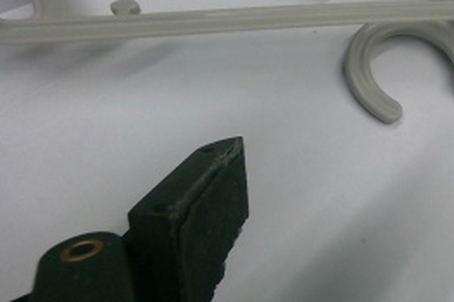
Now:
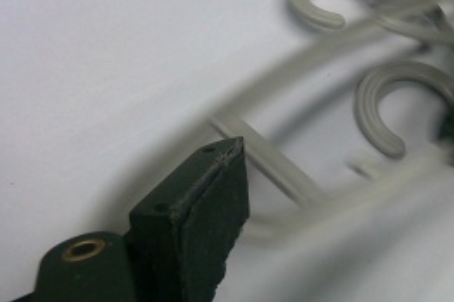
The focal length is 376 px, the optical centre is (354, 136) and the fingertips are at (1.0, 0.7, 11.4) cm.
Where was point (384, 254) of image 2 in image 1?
[381, 232]
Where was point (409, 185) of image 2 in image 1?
[409, 159]
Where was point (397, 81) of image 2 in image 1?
[390, 38]
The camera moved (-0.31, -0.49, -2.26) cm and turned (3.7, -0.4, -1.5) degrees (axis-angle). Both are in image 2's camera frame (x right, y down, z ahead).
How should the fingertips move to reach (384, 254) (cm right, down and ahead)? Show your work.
Match in image 1: (381, 232)
Lens distortion: small
Without the rotation = (381, 232) rotated by (-3.7, 0.4, 1.5) degrees = (381, 259)
Parallax in y = 259 - 254 = 5 px, too small to triangulate
Depth by eye ≈ 16.4 cm
Right of the camera = (x - centre x) × depth / focal length = (384 - 354) × 16.4 / 376 = 1.3 cm
Down from the camera = (y - centre y) × depth / focal length = (254 - 136) × 16.4 / 376 = 5.1 cm
From the fingertips = (right, down, depth) - fingertips = (1.3, 5.1, 16.4) - (1.0, 0.7, 11.4) = (0.3, 4.4, 5.0) cm
Between the fingers? no
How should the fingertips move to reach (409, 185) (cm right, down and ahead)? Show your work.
Match in image 1: (409, 159)
Lens distortion: small
Without the rotation = (409, 159) rotated by (-3.7, 0.4, 1.5) degrees = (411, 185)
Parallax in x = 411 - 409 = 2 px, too small to triangulate
Depth by eye ≈ 18.5 cm
Right of the camera = (x - centre x) × depth / focal length = (409 - 354) × 18.5 / 376 = 2.7 cm
Down from the camera = (y - centre y) × depth / focal length = (185 - 136) × 18.5 / 376 = 2.4 cm
From the fingertips = (right, down, depth) - fingertips = (2.7, 2.4, 18.5) - (1.0, 0.7, 11.4) = (1.7, 1.7, 7.1) cm
Between the fingers? no
